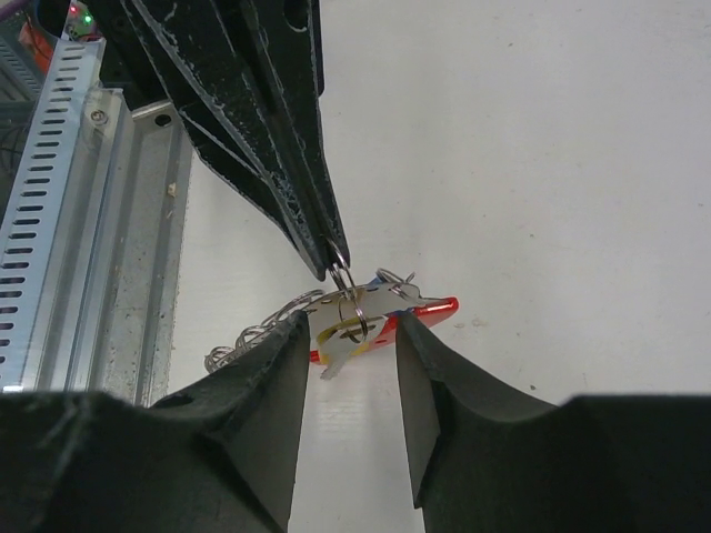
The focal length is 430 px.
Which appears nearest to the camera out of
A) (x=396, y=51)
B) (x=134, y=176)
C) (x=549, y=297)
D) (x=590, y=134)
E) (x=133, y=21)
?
(x=133, y=21)

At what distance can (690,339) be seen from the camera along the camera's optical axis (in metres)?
0.30

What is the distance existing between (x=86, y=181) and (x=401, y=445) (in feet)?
0.96

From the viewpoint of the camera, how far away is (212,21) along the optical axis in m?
0.12

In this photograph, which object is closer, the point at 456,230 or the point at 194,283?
the point at 194,283

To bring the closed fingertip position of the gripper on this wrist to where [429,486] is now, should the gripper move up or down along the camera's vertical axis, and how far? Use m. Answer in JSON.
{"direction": "down", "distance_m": 0.025}

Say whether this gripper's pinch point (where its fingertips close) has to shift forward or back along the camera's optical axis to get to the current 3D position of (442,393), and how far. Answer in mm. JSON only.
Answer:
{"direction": "back", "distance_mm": 70}

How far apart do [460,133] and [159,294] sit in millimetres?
260

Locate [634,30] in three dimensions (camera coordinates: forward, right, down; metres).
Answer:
(0.407, 0.264, -0.228)

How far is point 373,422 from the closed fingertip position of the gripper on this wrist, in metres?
0.14

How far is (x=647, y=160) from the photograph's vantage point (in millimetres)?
351

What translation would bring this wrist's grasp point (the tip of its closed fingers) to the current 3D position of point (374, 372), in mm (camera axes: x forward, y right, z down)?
(127, 13, 48)

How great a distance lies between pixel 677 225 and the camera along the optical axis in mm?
329

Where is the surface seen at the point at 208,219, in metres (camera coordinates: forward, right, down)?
(0.311, -0.107, -0.036)

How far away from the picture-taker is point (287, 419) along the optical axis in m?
0.10

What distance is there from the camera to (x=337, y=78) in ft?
1.20

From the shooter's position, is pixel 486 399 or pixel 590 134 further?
pixel 590 134

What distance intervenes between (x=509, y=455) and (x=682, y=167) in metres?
0.41

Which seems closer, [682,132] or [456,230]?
[456,230]

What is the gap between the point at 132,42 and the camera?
0.15m

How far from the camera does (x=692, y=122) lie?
0.37 m

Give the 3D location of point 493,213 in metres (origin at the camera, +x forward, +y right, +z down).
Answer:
(0.325, 0.103, -0.042)

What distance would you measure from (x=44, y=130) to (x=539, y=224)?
0.39 m

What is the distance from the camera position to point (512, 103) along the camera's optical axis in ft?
1.20

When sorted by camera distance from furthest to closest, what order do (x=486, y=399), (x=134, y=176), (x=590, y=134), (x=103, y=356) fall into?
1. (x=590, y=134)
2. (x=134, y=176)
3. (x=103, y=356)
4. (x=486, y=399)

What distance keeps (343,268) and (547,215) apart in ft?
0.76

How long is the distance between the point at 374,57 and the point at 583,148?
193mm
